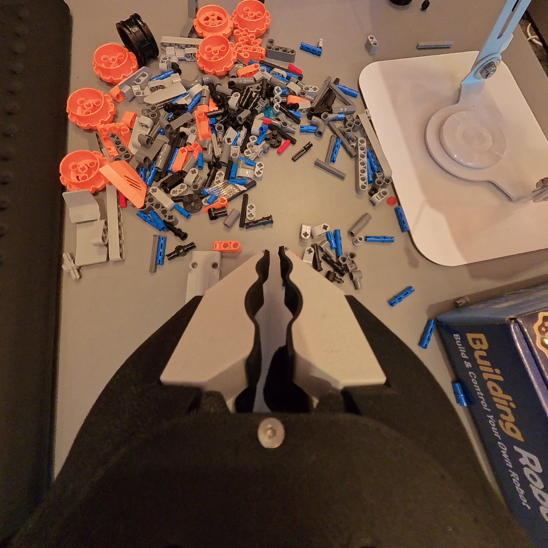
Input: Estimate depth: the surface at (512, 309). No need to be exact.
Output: 14cm.
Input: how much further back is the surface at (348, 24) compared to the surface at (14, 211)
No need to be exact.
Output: 9cm.
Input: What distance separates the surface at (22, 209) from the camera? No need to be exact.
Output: 17cm.
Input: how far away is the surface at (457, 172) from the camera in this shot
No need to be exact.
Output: 21cm.
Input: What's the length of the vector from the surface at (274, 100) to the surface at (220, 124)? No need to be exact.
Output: 6cm.
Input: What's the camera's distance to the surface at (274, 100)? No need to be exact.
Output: 22cm.
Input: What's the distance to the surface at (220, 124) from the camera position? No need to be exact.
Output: 21cm.
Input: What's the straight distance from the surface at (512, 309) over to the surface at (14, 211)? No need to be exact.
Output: 35cm.
